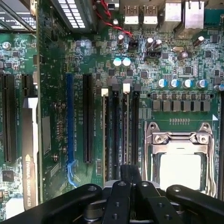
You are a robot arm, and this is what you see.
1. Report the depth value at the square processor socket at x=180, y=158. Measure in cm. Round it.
~19 cm
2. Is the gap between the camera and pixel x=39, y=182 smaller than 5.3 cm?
No
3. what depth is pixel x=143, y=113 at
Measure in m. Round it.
~0.19 m
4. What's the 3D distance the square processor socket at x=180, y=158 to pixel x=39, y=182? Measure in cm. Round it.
~14 cm
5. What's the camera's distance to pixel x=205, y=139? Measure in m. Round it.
~0.19 m
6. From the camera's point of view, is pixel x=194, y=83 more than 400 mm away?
No
